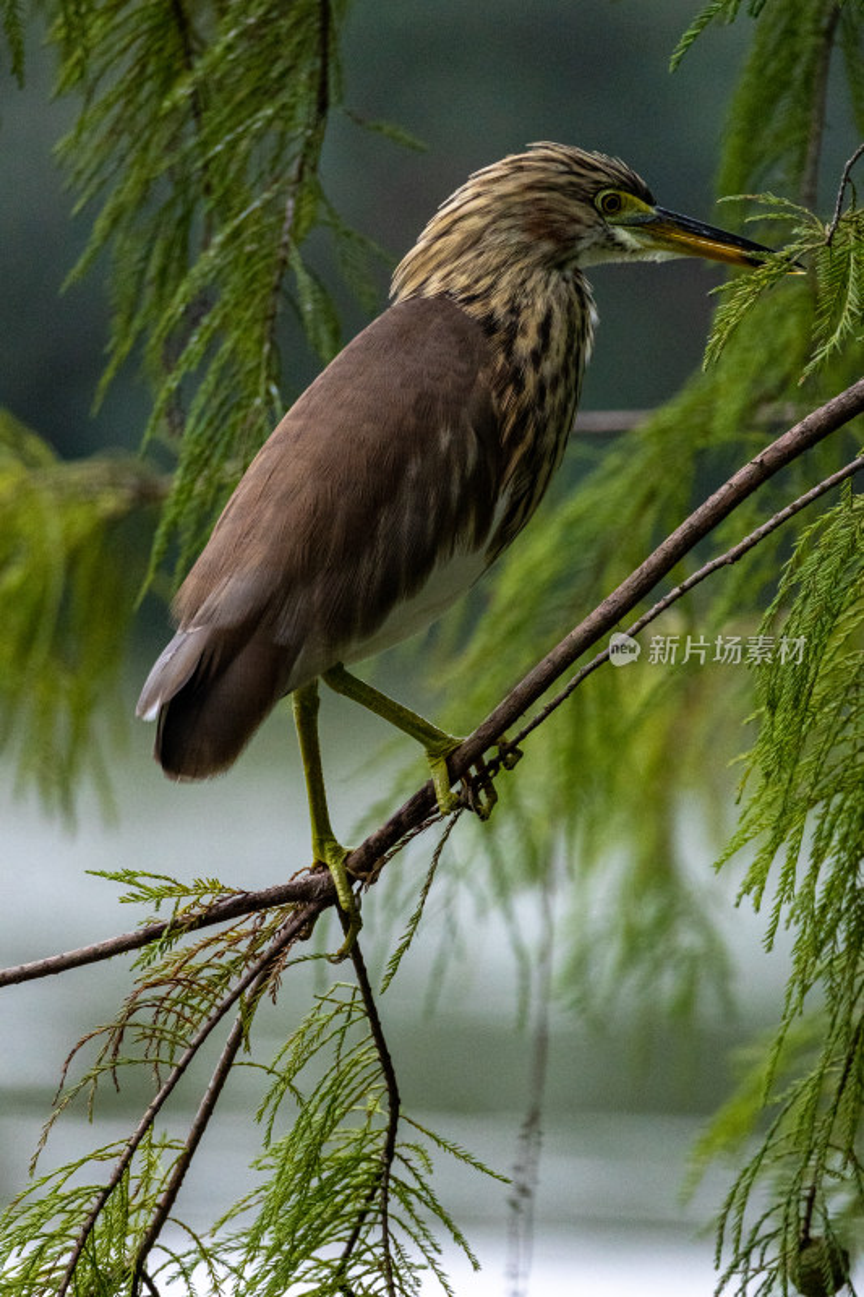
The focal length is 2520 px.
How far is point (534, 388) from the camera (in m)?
1.132
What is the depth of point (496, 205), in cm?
118.1
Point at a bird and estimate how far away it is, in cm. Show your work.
Position in the image: (404, 461)
Edge pixels: (190, 779), (618, 162)
Size in the image = √((618 − 190)² + (779 − 162)²) = 751 px
Physical size ≈ 32.5 cm
Distance from the camera = focal length × physical size ÷ size in the image = 2520 × 32.5 ÷ 751 = 109.1 cm
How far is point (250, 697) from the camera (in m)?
1.019
